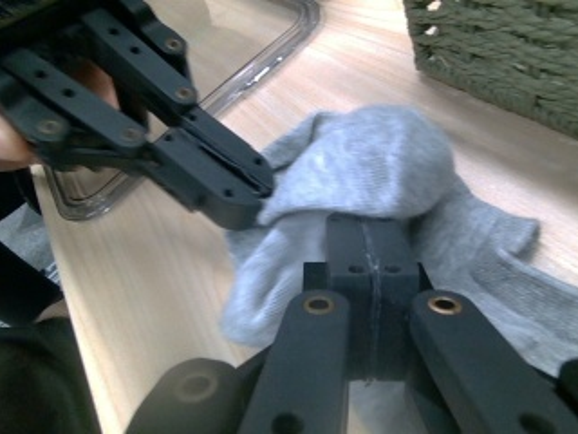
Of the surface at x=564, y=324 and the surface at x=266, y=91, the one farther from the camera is the surface at x=266, y=91.
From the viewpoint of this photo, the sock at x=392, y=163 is 9.7 cm away.
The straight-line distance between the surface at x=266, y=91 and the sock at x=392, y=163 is 14.8 cm.
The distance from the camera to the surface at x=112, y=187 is 23.1 cm.
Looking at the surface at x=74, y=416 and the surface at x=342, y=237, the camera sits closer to the surface at x=342, y=237.
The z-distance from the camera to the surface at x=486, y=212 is 11.4 cm.
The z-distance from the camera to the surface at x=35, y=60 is 13.6 cm.
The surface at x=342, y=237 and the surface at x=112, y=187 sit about 18.0 cm from each other.
